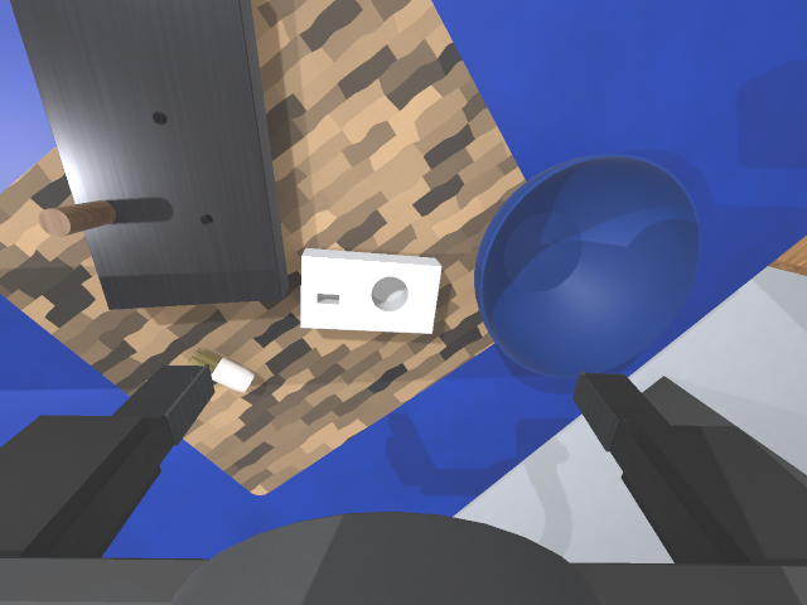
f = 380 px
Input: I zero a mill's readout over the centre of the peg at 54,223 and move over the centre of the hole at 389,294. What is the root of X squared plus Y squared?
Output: About 146 mm.
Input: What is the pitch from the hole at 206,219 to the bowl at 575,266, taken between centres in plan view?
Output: About 192 mm.
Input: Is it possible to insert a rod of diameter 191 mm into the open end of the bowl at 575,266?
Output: Nope.
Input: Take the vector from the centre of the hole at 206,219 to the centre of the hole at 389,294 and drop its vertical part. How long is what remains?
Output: About 101 mm.
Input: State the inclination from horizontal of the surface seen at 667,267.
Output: About 75°.
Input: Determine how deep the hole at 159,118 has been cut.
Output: About 11 mm.
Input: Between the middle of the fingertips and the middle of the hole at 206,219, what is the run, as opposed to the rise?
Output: About 88 mm.
